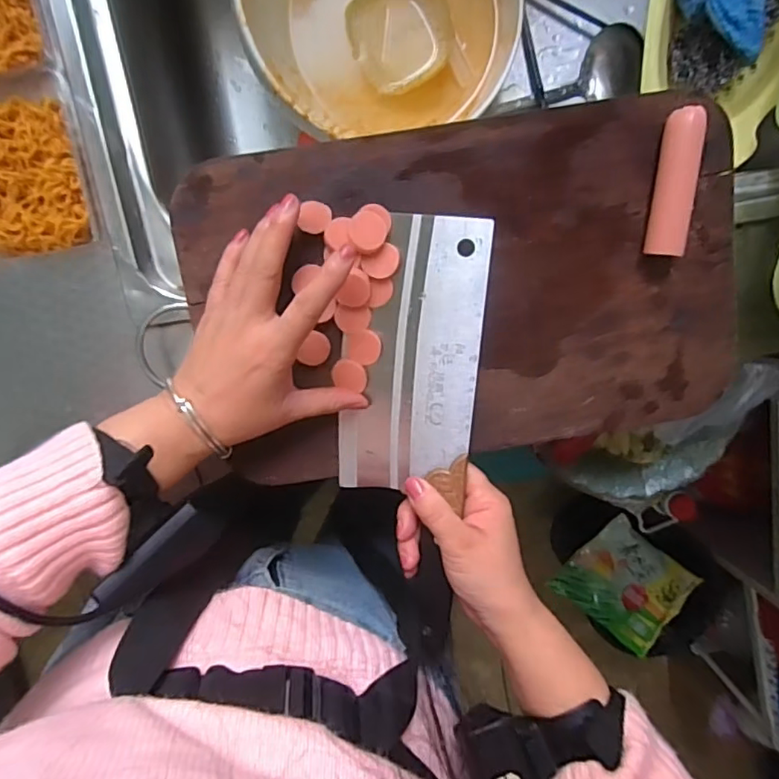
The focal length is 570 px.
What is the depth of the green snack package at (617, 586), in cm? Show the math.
Endpoints: (580, 546), (671, 622)
Physical span ≈ 20.6 cm
Apparent span = √((671 − 580)² + (622 − 546)²) = 119 px
Distance from the camera = focal length × physical span / apparent span = 570 × 20.6 / 119 = 98.7 cm
